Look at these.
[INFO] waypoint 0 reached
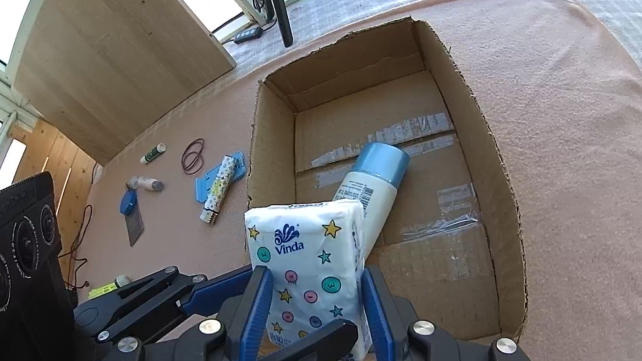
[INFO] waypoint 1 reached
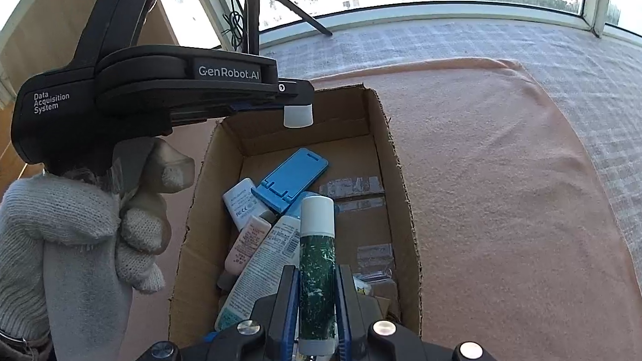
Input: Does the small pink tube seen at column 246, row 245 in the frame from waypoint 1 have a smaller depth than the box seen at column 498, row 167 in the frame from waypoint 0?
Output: nope
